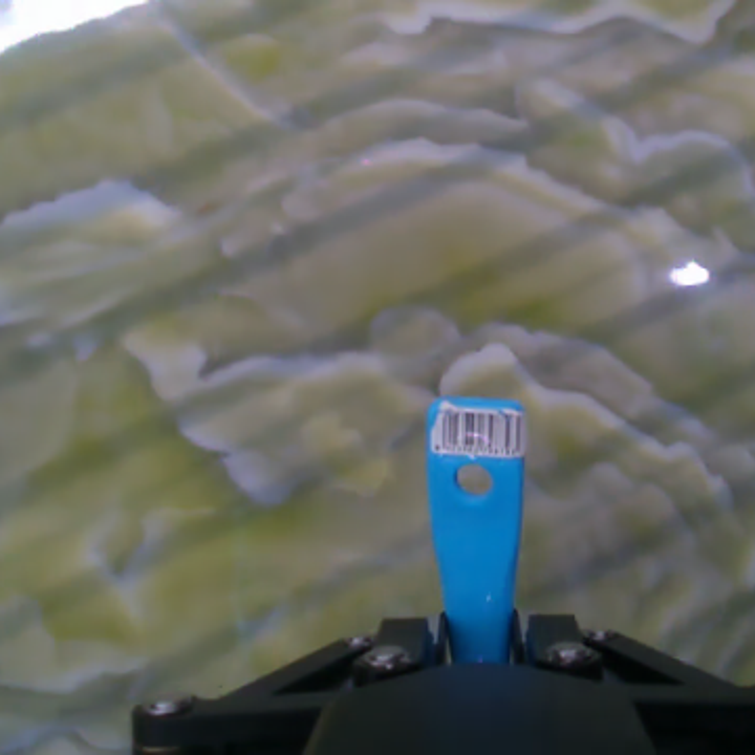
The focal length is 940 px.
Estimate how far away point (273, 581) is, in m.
0.35
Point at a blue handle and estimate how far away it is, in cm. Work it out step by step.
Location: (475, 426)
Opposite edges: (433, 530), (519, 530)
Span in pixels = 519 - 433 = 86 px
Actual span ~ 1.5 cm
Depth = focal length * actual span / span in pixels = 940 * 1.5 / 86 = 16.4 cm
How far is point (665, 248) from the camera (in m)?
0.37
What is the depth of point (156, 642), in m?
0.34
